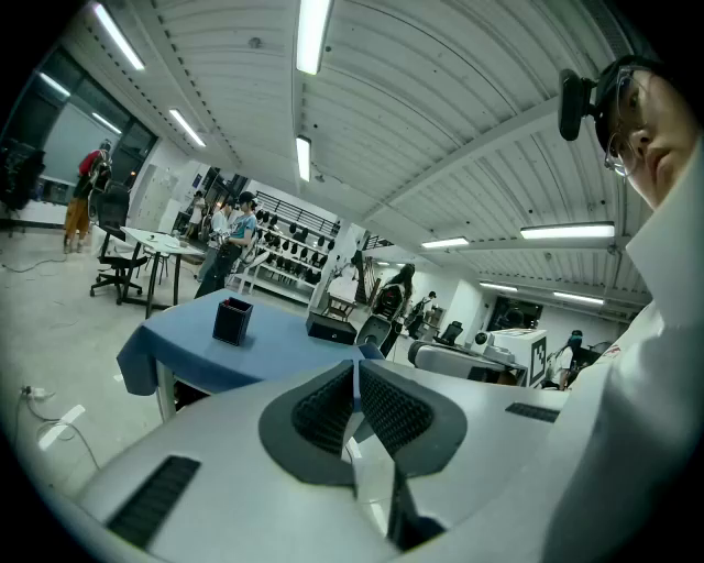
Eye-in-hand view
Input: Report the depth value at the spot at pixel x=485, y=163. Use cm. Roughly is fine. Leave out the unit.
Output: 134
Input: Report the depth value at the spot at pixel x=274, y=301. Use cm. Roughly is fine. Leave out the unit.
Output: 336
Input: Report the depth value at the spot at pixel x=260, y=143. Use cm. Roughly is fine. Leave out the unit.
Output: 242
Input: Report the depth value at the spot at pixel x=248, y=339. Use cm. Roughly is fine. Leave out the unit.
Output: 51
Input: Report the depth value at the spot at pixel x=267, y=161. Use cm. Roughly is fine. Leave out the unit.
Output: 306
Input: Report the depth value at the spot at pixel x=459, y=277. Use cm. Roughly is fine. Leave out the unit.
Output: 450
